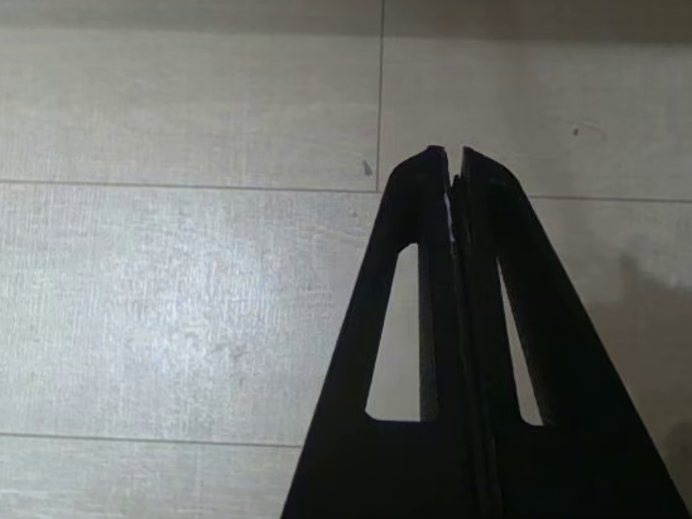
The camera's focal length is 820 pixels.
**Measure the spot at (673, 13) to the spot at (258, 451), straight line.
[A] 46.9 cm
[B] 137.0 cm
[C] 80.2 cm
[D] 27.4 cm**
A

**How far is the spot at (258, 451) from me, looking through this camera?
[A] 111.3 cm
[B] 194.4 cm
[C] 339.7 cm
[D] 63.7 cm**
D

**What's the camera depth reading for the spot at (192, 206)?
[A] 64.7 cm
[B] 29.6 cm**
A

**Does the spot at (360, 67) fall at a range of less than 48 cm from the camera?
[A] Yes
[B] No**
B

